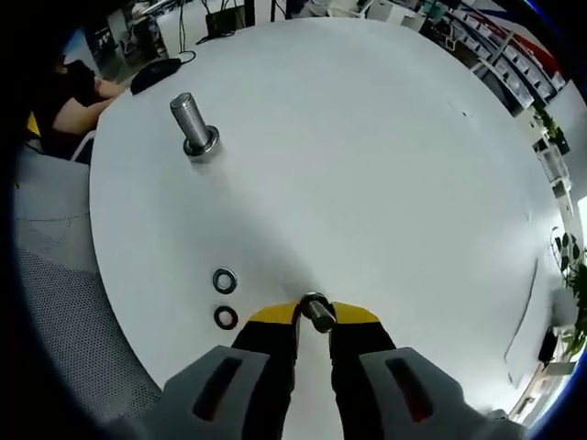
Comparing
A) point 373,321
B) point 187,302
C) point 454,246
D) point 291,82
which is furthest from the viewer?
point 291,82

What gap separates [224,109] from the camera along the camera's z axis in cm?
18.4

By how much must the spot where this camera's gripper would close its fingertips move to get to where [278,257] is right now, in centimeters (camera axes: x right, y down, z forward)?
(-3.1, -2.7, 1.5)

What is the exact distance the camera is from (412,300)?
140 mm

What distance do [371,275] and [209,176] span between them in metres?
0.162

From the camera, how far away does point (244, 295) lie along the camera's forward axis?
13.2 cm

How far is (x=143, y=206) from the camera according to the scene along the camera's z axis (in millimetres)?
144

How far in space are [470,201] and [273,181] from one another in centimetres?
23.6

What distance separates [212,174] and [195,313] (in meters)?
0.121

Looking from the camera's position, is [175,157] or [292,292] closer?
[292,292]

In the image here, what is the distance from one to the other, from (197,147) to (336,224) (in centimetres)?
13.8

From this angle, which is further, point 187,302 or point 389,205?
point 389,205

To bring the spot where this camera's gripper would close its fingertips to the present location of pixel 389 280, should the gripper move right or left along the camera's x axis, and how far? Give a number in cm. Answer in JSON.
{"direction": "right", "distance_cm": 5.9}

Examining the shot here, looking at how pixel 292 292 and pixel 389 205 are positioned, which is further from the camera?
pixel 389 205

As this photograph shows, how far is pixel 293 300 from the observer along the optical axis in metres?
0.134

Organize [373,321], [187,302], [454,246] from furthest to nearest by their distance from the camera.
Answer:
[454,246], [187,302], [373,321]

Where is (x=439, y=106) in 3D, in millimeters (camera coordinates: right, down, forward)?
(235, -195, 232)

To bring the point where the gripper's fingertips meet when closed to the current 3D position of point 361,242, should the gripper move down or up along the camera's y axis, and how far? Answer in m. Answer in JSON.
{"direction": "up", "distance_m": 0.037}

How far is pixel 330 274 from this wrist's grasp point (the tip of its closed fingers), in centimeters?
2.2

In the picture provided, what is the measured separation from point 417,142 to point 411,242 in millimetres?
127

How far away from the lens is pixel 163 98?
0.625ft

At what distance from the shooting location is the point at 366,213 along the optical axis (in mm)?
159

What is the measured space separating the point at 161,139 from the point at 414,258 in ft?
0.964

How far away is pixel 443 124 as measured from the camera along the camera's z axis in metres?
0.216

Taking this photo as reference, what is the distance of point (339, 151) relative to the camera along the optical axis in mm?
175

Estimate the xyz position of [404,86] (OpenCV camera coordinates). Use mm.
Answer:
(165, -219, 233)

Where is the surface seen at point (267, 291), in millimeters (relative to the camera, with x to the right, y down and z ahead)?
(-27, 54, 135)
